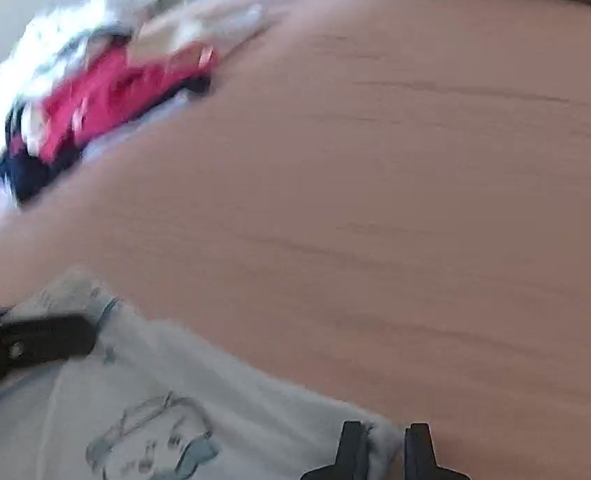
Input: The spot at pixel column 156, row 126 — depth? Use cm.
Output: 39.2 cm or so.
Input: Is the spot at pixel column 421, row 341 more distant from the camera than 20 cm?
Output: No.
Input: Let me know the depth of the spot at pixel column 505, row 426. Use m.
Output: The camera is 0.113 m from the spot at pixel column 505, row 426.
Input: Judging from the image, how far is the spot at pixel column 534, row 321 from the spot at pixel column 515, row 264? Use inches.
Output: Approximately 1.2 in.
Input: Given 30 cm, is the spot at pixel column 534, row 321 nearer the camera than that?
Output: Yes.
